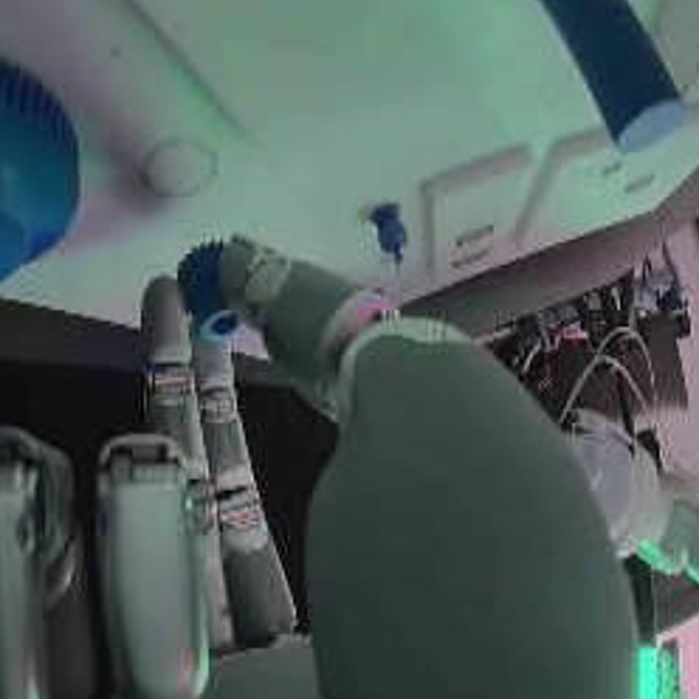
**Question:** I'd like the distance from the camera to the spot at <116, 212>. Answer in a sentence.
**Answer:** Looking through the camera, the spot at <116, 212> is about 0.112 m away.

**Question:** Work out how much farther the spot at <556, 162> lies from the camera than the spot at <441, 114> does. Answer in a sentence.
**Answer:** Relative to the camera, the spot at <556, 162> is deeper than the spot at <441, 114> by 0.049 m.

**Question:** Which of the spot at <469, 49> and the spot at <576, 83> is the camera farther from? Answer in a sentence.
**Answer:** Of the spot at <469, 49> and the spot at <576, 83>, the more remote from the camera is the spot at <576, 83>.

